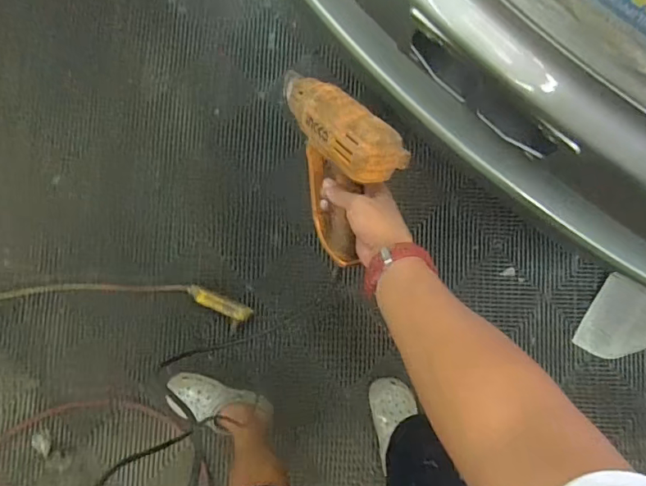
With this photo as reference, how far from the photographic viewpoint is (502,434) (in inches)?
12.98

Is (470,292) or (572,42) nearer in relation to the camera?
(572,42)

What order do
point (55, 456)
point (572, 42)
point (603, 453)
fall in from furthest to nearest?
point (55, 456) → point (572, 42) → point (603, 453)

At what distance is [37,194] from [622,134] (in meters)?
1.48

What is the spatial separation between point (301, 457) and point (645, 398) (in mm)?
985

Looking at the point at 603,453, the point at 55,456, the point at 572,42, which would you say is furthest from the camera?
the point at 55,456

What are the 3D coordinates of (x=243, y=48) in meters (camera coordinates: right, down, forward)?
(-0.247, -0.602, 1.454)

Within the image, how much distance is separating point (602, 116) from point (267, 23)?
109.7 cm

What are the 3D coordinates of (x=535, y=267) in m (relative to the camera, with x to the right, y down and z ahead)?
(0.613, 0.070, 1.354)

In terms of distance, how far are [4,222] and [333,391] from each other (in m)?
1.10

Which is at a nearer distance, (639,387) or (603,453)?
(603,453)

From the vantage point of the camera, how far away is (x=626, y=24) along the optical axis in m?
0.47

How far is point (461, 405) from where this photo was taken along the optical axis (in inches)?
14.08

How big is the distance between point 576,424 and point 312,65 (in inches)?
51.23

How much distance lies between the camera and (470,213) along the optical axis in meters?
1.37

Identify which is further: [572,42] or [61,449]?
[61,449]

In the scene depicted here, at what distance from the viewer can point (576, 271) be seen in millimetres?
1339

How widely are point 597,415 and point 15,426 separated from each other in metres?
1.65

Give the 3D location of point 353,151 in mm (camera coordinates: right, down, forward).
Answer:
(33, -99, 511)

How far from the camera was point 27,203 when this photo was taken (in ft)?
4.60

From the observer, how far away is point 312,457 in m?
1.34

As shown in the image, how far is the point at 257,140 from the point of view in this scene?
1.49m

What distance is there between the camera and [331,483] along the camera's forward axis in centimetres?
132.8
